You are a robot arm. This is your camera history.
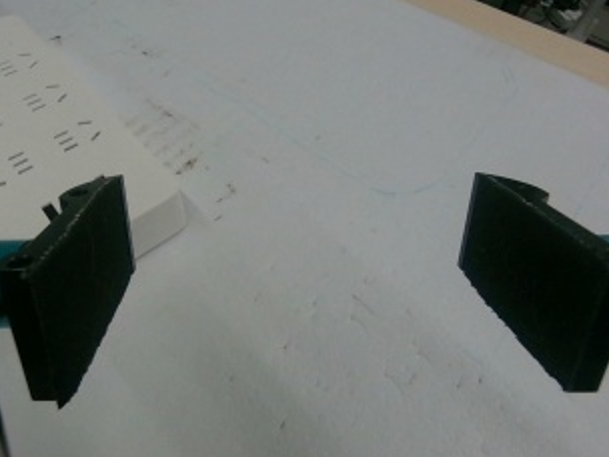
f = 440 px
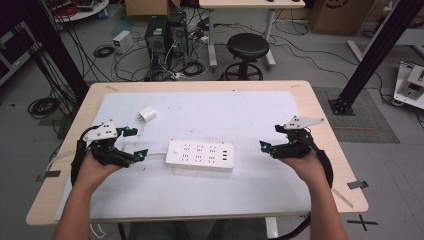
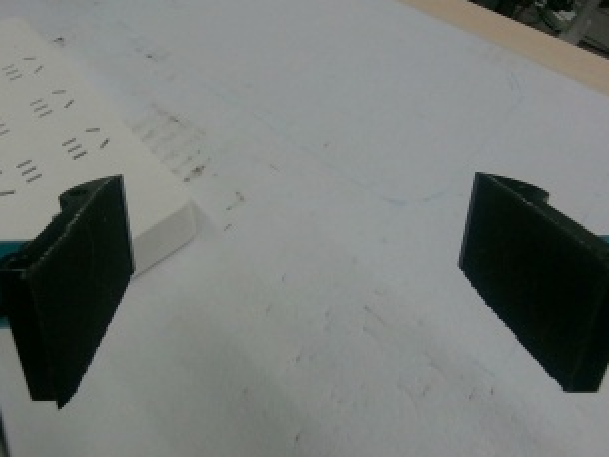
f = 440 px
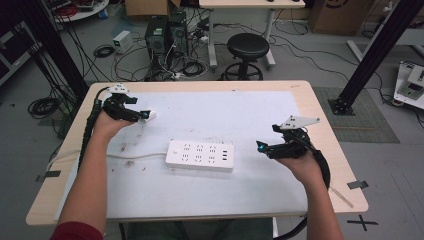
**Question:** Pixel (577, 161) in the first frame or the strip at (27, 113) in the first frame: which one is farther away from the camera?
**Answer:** Pixel (577, 161) in the first frame

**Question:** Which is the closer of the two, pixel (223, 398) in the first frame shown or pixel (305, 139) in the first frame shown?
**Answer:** Pixel (223, 398) in the first frame shown

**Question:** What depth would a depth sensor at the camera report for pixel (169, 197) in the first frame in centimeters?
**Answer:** 20.4 centimetres

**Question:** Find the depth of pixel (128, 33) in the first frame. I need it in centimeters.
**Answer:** 33.2 centimetres

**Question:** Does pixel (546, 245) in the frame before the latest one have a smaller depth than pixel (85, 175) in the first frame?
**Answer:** Yes

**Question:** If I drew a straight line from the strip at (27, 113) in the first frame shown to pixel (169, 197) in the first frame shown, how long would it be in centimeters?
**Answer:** 10.7 centimetres

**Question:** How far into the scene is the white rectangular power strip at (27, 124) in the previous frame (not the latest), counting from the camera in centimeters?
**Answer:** 22.5 centimetres

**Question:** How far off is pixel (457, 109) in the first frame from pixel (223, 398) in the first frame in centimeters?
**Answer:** 24.0 centimetres

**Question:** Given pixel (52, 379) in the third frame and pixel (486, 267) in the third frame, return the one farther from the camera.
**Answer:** Pixel (486, 267) in the third frame

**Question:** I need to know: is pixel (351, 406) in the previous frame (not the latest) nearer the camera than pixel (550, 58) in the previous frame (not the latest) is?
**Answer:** Yes

